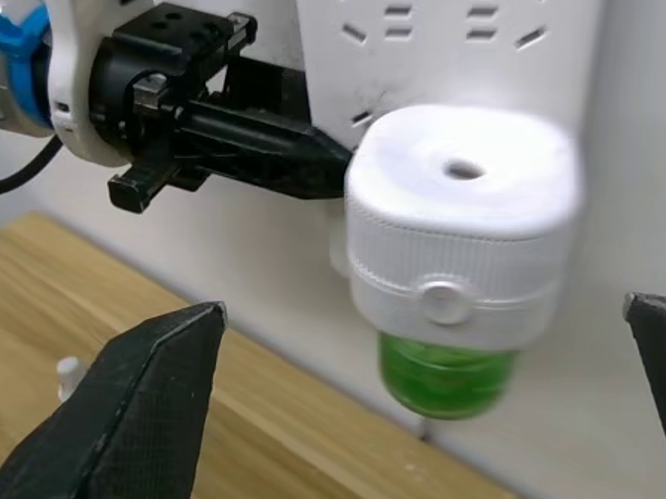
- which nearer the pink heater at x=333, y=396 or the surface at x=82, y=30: No pink heater visible.
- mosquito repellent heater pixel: x=459, y=230
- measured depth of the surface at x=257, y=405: 409 mm.
